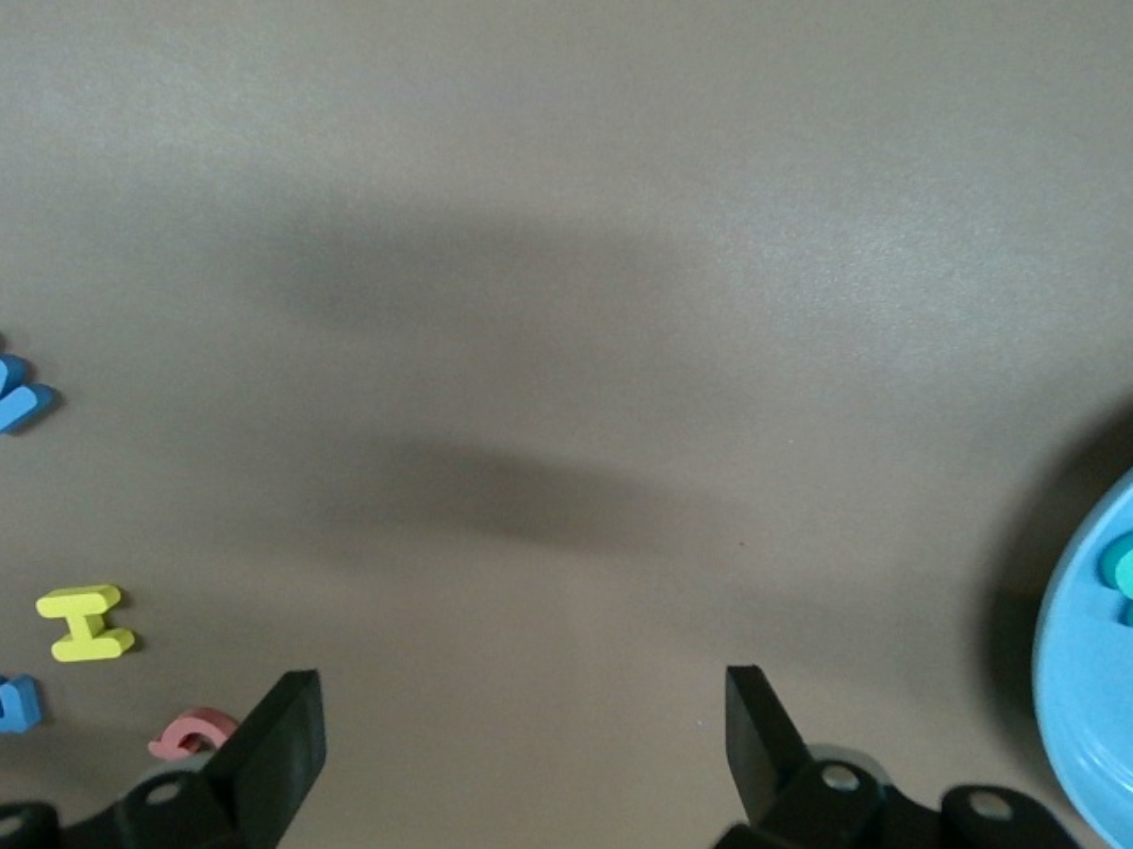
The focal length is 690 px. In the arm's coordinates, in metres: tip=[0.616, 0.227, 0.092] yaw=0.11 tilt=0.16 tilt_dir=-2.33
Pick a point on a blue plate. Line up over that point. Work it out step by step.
Blue plate: pixel (1084, 637)
Where the gripper would land: (570, 532)
Gap right in the image: about 0.180 m
Gap up in the image: about -0.031 m
Image right, in the arm's axes = (cos(yaw), sin(yaw)) = (cos(0.11), sin(0.11)) = (0.994, 0.110)
Image up, in the arm's axes = (-sin(yaw), cos(yaw)) = (-0.110, 0.994)
Move = gap right * image right + gap up * image up = 0.180 * (0.994, 0.110) + (-0.031) * (-0.110, 0.994) = (0.182, -0.011) m
Target = tip + move = (0.616, 0.227) + (0.182, -0.011) = (0.798, 0.216) m
Distance to move = sqrt(0.182^2 + (-0.011)^2) = 0.182 m
Lined up before moving (within 0.02 m)? 0.182 >= 0.02, so no
